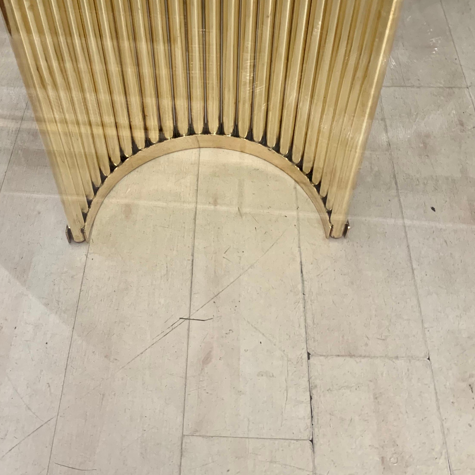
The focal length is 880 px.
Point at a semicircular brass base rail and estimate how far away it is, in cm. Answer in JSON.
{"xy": [208, 145], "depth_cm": 171.5}
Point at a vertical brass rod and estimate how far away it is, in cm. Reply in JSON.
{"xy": [387, 23], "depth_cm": 124.0}
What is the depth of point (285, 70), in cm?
149.1
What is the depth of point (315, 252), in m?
1.555
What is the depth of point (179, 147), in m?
1.709
